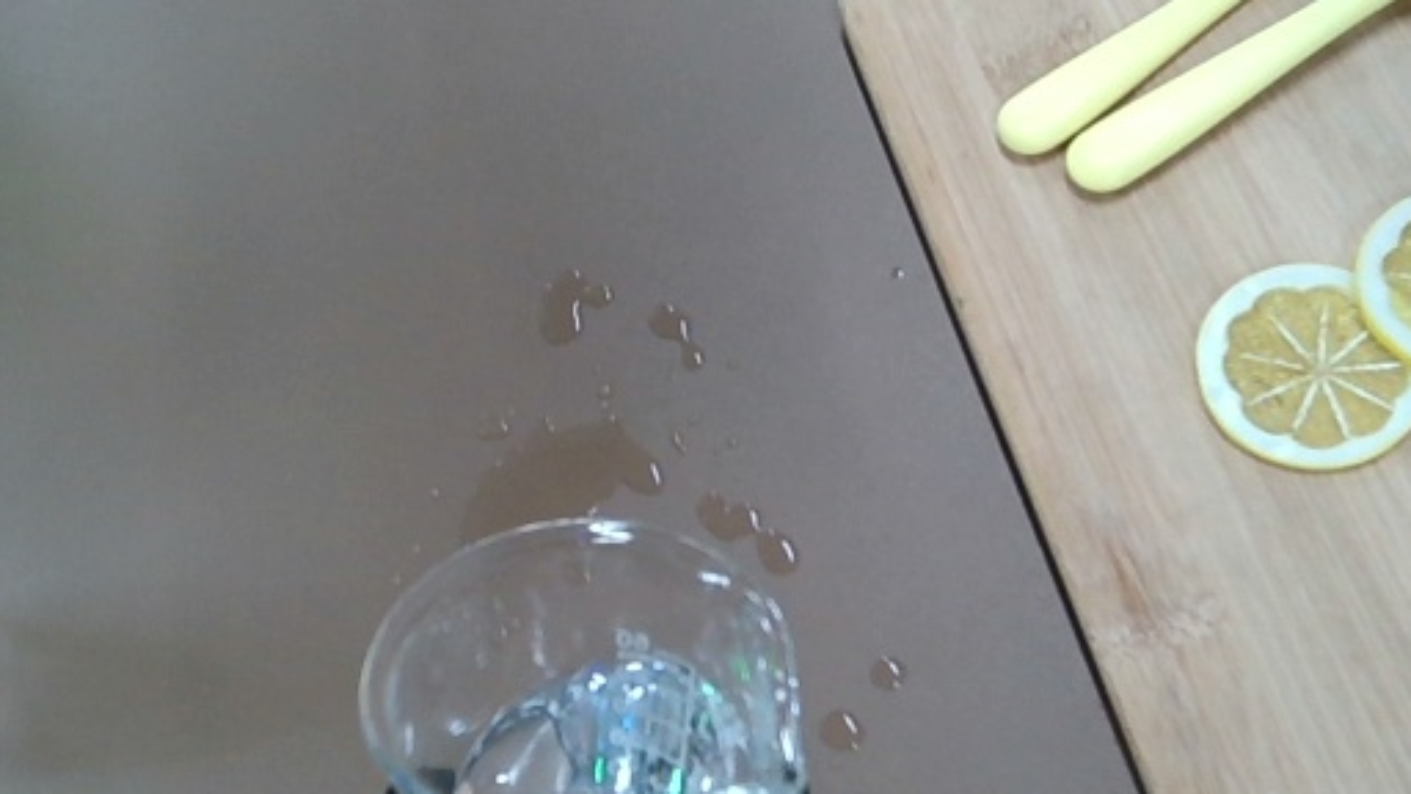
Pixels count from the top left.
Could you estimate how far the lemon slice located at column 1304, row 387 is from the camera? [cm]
roughly 28.8 cm
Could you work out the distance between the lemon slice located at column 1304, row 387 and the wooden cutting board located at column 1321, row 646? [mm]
roughly 70 mm
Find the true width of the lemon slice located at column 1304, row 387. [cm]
roughly 4.7 cm
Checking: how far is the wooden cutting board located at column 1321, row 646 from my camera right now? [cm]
roughly 27.3 cm
